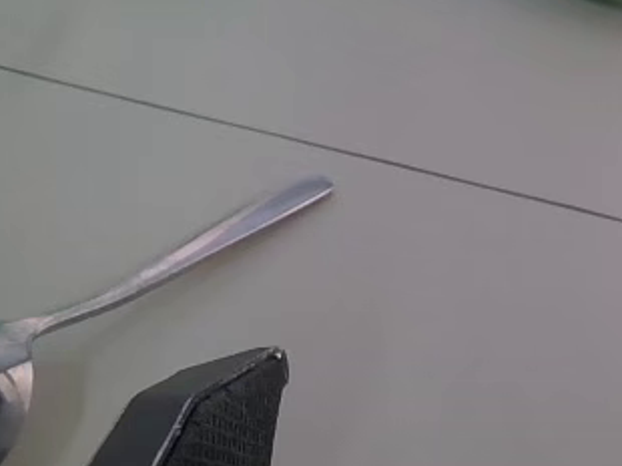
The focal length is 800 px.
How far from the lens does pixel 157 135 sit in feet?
1.021

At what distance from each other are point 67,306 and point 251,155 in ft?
0.361

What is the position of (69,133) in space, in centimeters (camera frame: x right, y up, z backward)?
(-8.5, 3.4, -30.2)

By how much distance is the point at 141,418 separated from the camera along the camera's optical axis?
78 mm

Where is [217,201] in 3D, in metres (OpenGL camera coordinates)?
(-0.031, 0.010, -0.279)

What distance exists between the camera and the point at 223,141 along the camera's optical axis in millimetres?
316

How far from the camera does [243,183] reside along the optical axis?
11.50 inches

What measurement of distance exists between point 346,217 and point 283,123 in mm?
70

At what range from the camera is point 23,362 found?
196 mm

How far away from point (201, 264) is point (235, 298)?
0.73 inches

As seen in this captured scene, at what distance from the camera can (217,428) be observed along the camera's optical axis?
8.1 centimetres

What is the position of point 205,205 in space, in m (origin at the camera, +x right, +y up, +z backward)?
(-0.034, 0.008, -0.276)

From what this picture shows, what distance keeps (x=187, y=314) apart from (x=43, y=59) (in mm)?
167

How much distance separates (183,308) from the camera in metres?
0.230

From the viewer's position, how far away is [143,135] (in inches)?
12.18

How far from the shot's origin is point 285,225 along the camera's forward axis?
274 mm
